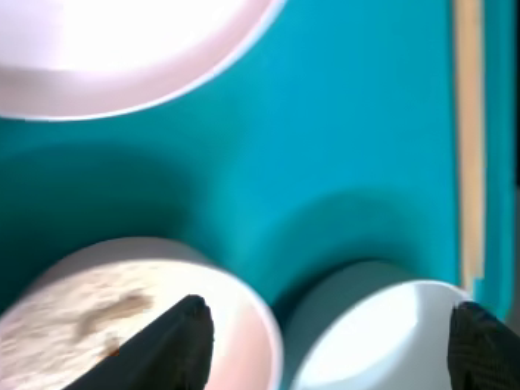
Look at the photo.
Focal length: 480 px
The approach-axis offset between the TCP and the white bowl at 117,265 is 7.6 centimeters.
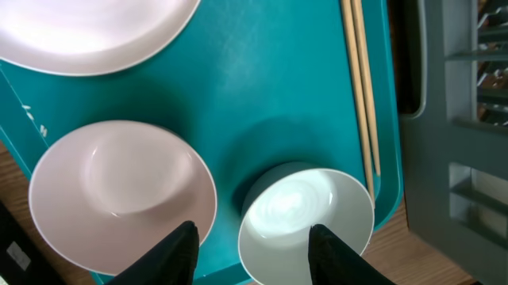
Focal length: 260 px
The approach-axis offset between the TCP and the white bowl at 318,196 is 13.7 centimeters.
